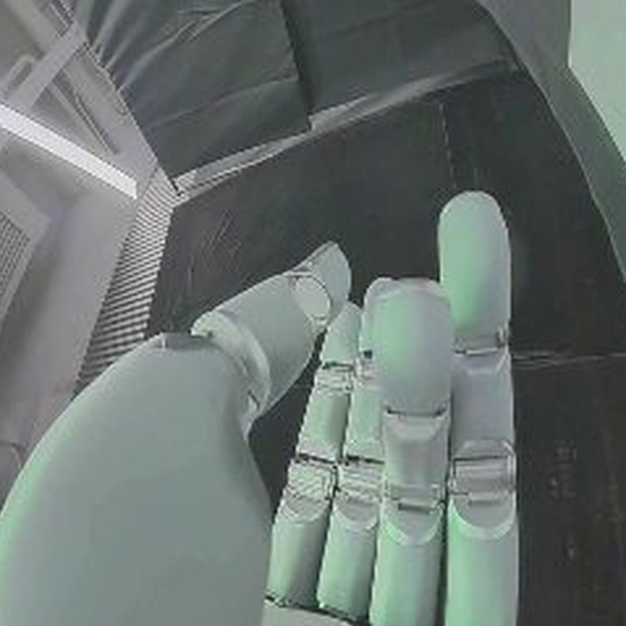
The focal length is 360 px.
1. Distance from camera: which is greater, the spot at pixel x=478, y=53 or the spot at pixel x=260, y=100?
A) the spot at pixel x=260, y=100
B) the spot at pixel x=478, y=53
A) the spot at pixel x=260, y=100
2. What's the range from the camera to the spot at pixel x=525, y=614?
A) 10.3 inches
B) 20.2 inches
B) 20.2 inches
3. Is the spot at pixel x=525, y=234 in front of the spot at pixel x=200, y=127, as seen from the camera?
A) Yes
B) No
A) Yes
